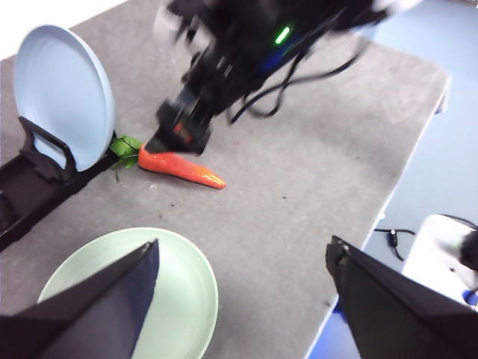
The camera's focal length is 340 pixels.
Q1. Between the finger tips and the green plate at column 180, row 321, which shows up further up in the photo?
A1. In the photo, the finger tips appear further up.

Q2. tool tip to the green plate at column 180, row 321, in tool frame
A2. About 3 inches left, 8 inches down and 8 inches forward.

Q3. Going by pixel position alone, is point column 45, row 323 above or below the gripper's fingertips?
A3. Point column 45, row 323 appears below the gripper's fingertips in the photo.

